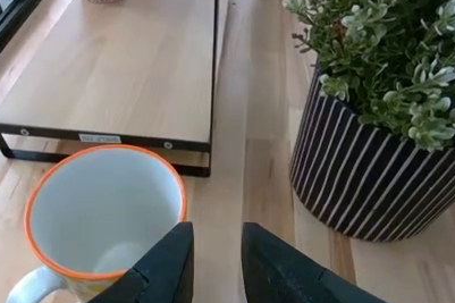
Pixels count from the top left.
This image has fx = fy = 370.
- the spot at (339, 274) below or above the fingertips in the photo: below
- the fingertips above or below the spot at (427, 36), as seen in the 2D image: below
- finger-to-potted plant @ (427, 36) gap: 0.156 metres
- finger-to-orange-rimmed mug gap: 0.149 metres
